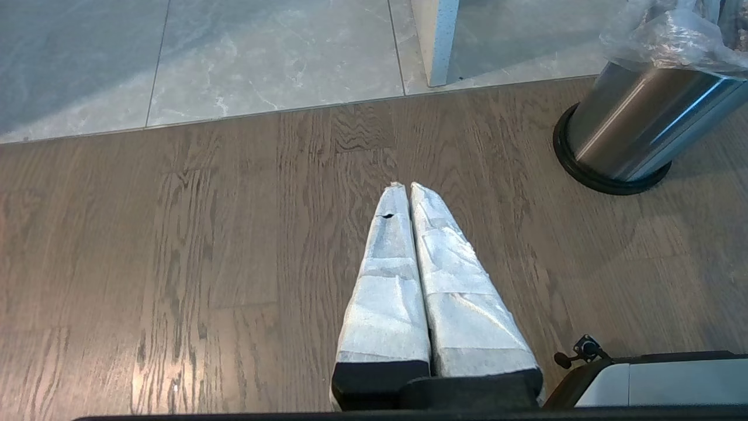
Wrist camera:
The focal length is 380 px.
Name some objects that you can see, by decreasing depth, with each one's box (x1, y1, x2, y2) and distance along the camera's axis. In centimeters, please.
- metal trash can: [553, 63, 748, 195], 64.9 cm
- clear plastic bag: [600, 0, 748, 79], 47.5 cm

